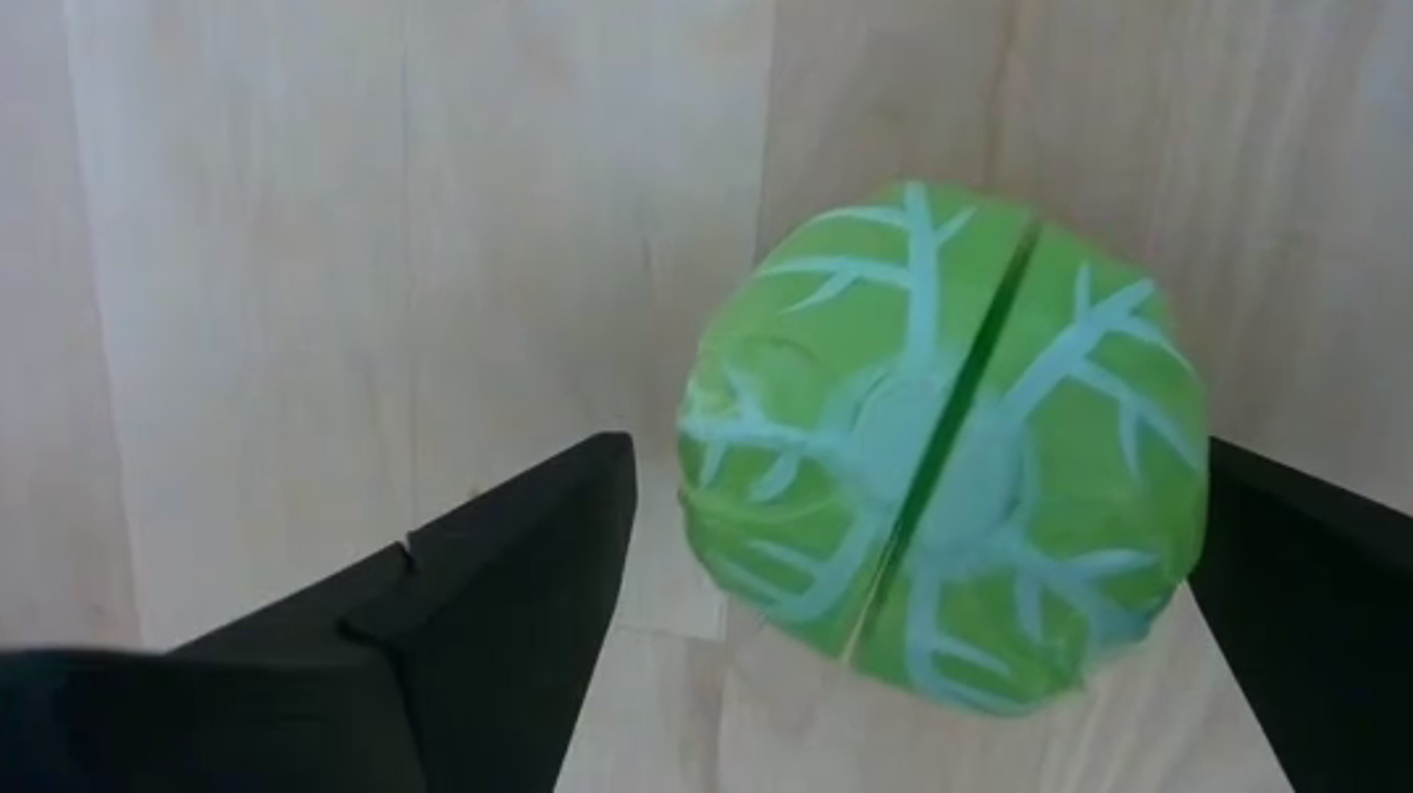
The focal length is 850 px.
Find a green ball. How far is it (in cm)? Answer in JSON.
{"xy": [944, 408], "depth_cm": 6.5}
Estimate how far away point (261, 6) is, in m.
0.097
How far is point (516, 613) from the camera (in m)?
0.076
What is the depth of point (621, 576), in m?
0.111
